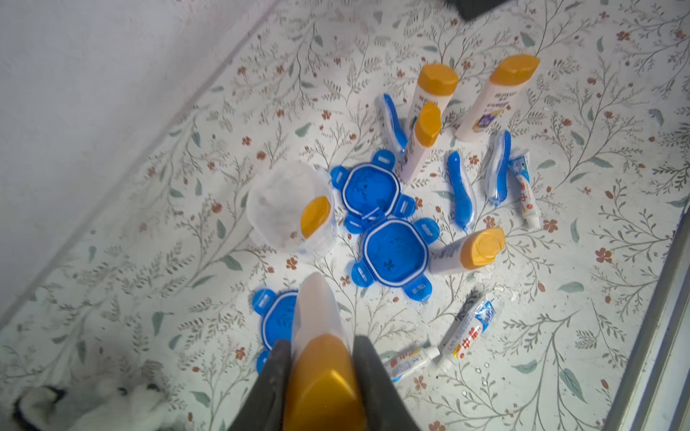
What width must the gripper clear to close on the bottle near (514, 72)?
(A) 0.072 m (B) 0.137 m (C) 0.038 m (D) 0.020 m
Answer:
C
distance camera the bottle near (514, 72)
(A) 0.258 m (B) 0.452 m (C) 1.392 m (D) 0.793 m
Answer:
A
